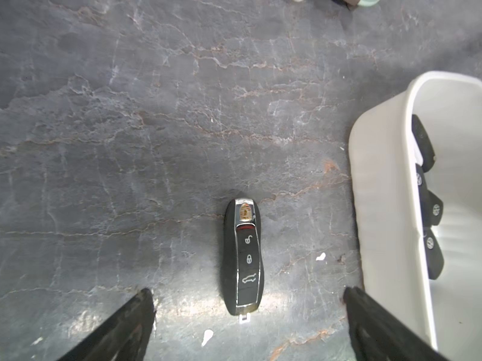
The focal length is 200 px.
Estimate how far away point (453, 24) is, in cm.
31.1
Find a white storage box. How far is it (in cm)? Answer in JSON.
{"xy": [458, 310], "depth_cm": 23.6}
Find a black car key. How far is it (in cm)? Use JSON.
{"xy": [242, 269], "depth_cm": 14.1}
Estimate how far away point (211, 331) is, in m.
0.151
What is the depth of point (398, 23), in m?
0.256
